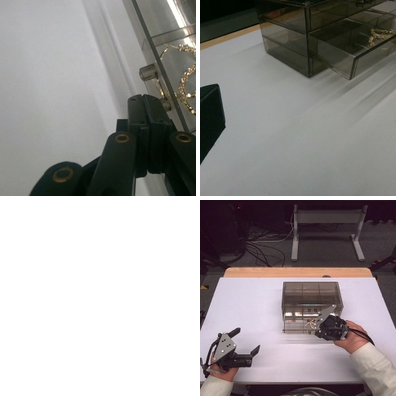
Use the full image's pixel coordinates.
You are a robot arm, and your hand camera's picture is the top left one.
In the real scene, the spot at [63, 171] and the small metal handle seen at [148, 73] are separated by 7.5 cm, point to point.
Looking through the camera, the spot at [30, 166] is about 16.0 cm away.
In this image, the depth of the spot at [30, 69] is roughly 17.8 cm.
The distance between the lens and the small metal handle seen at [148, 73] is 10.5 cm.
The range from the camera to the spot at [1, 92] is 17.5 cm.
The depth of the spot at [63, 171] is 5.5 cm.
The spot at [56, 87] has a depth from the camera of 17.3 cm.
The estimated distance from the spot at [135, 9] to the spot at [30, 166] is 18.2 cm.
